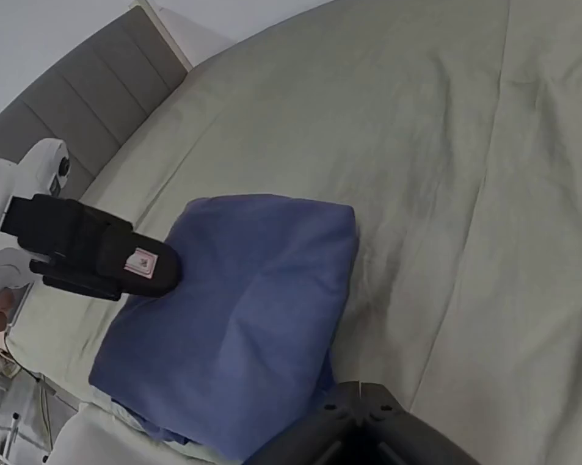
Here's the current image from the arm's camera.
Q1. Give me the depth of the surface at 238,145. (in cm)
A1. The surface at 238,145 sits about 49.4 centimeters away.

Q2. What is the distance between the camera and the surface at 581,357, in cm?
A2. Somewhere near 12.9 centimeters.

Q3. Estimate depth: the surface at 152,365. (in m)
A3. About 0.201 meters.

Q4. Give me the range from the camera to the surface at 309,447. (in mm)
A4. Looks like 71 millimeters.

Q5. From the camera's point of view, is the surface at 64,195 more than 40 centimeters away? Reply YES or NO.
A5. YES

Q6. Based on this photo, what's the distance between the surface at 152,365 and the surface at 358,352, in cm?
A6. About 13.1 centimeters, straight-line.

